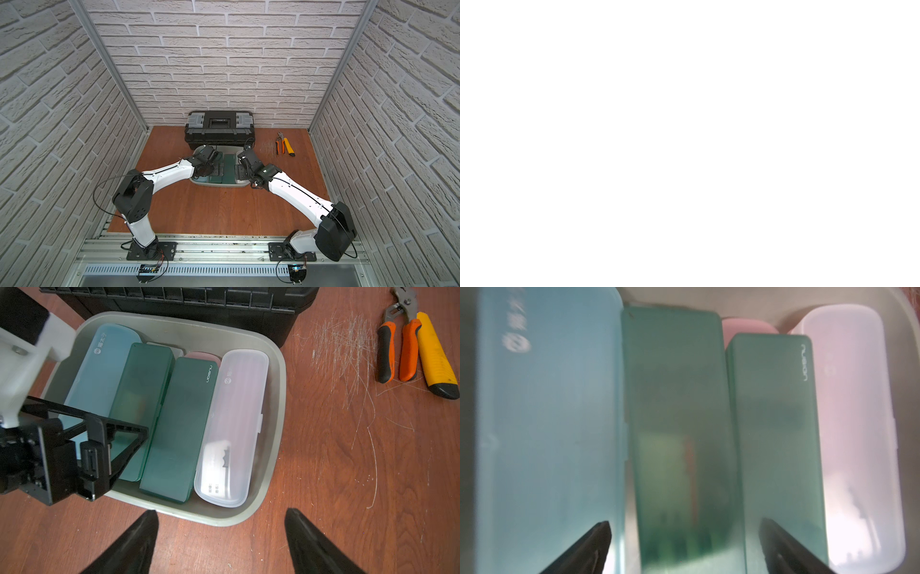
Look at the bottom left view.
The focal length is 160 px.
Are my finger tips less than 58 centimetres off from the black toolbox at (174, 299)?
Yes.
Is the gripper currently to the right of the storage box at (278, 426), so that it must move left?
No.
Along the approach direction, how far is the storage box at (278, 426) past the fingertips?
5.0 inches.
